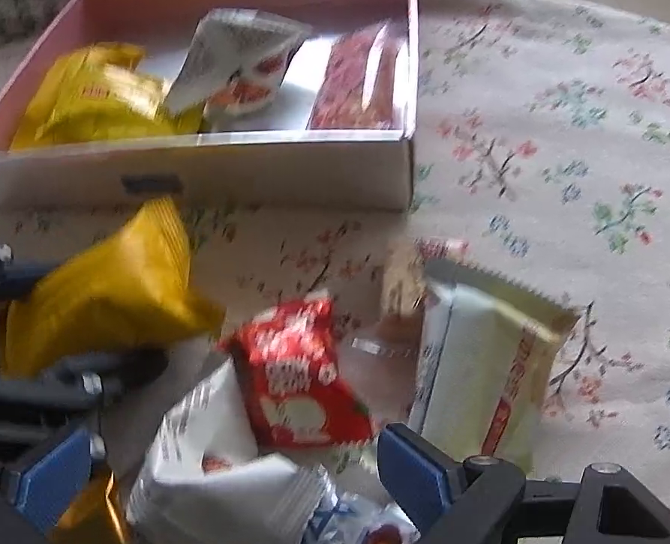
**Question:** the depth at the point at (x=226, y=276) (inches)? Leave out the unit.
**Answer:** 9.8

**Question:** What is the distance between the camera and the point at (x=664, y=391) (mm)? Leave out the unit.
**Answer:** 201

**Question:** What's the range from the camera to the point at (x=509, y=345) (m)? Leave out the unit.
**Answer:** 0.192

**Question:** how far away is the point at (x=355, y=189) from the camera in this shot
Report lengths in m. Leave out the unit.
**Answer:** 0.250

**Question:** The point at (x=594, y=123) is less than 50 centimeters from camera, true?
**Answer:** Yes

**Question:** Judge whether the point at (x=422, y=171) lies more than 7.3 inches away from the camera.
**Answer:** Yes

